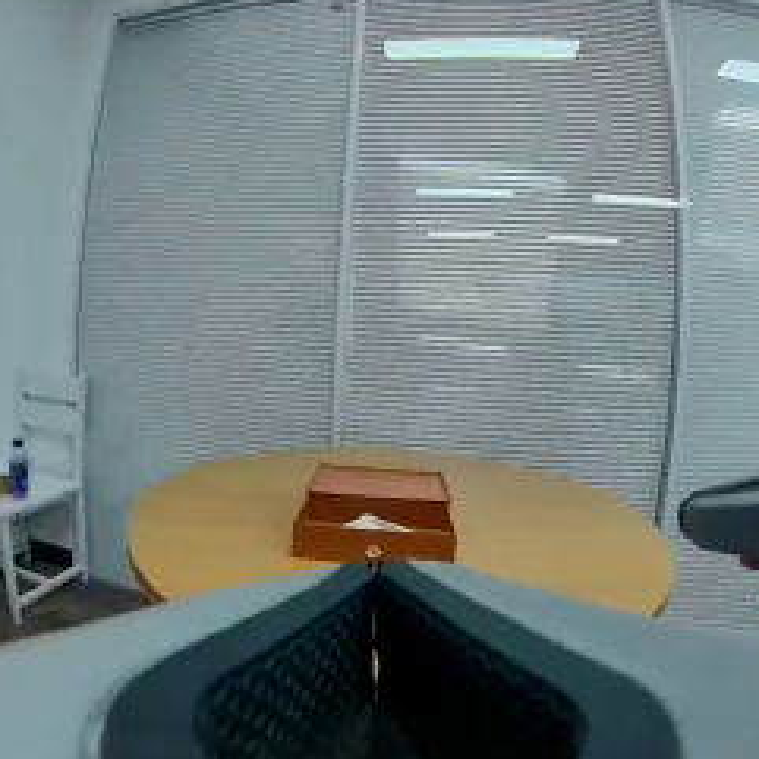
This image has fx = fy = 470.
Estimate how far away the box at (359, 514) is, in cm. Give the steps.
True span ≈ 26.2 cm
Endpoints: (301, 510), (452, 522)
Apparent span = √((452 − 301)² + (522 − 510)²) = 151 px
Distance from the camera = focal length × true span ÷ apparent span = 470 × 26.2 ÷ 151 = 81.5 cm
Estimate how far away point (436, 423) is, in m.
1.540
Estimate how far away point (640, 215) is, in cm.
144.7
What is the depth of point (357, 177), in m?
1.584
